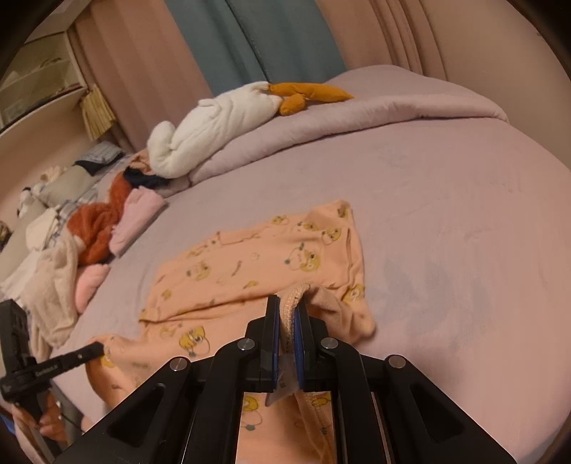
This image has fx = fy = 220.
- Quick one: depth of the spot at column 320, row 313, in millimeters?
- Approximately 134 mm.
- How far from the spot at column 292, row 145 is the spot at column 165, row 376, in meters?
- It comes to 0.639 m.
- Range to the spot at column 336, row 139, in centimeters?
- 52.1 cm.
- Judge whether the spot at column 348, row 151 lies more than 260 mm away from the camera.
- yes
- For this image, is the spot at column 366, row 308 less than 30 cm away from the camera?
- yes
